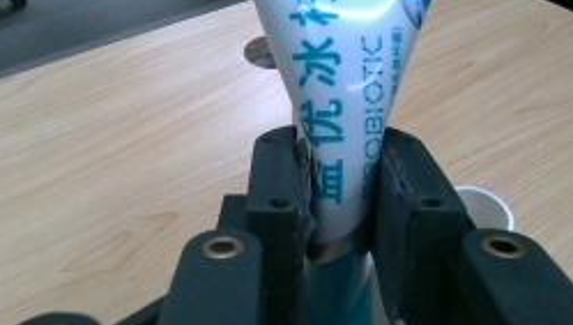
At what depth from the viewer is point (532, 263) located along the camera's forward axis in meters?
0.07

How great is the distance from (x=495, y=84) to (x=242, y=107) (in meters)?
0.18

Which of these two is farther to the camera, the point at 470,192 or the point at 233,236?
the point at 470,192

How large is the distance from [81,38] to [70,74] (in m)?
1.39

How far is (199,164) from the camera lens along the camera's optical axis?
299 millimetres

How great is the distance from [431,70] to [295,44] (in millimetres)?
307

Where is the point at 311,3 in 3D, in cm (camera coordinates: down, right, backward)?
(-2.6, 0.4, -8.2)

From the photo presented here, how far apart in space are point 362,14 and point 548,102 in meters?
0.30

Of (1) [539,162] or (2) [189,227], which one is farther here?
(1) [539,162]

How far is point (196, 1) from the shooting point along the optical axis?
1.79 meters

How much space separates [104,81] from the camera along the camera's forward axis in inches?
14.12

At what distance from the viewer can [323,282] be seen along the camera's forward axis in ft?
0.31

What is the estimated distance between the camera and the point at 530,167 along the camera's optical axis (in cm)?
29.5

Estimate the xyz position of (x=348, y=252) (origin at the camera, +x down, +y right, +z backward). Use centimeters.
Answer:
(1.7, 1.2, -9.6)

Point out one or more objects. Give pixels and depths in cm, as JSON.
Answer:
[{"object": "cup", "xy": [484, 206], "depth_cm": 14.8}, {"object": "white toothpaste tube", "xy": [348, 14], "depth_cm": 8.2}]

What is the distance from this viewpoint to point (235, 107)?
0.34m

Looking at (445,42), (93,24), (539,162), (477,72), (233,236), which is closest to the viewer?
(233,236)

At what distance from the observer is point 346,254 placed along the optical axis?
0.313ft
